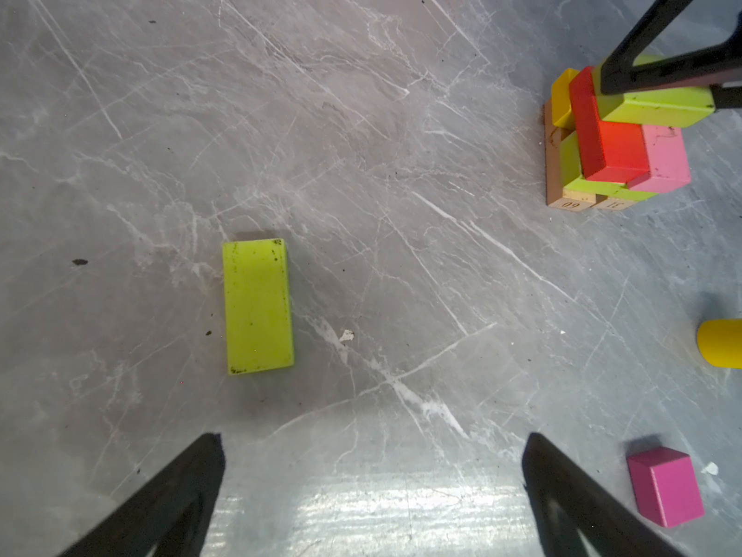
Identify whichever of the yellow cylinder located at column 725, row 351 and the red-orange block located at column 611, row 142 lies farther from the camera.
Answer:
the yellow cylinder
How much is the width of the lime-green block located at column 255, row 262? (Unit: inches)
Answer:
1.2 inches
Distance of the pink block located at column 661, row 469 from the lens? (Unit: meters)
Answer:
0.178 meters
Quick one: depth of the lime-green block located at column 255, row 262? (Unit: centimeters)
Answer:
15.7 centimeters
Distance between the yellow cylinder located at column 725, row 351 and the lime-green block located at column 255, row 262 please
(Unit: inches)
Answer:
11.6 inches
